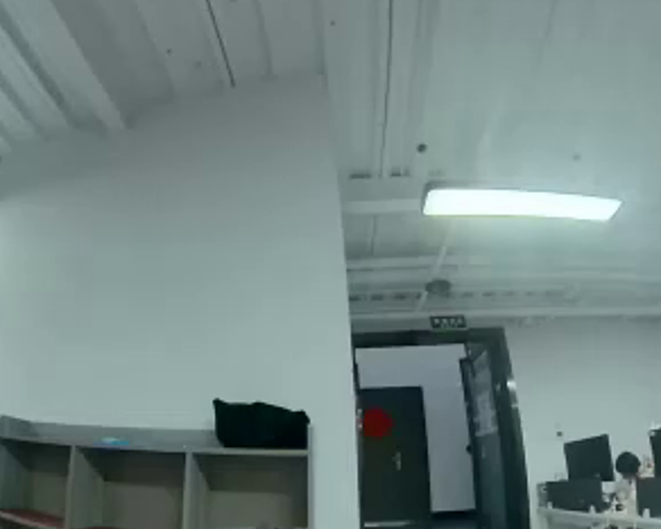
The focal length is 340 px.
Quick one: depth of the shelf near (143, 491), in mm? Approximately 620mm.
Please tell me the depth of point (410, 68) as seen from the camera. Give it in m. About 1.654m.
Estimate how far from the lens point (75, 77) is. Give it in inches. 47.8in from the camera.
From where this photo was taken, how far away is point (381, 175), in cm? About 220.9cm.
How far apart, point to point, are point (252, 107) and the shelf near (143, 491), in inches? The distance is about 60.0in.
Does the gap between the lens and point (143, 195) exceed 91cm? yes
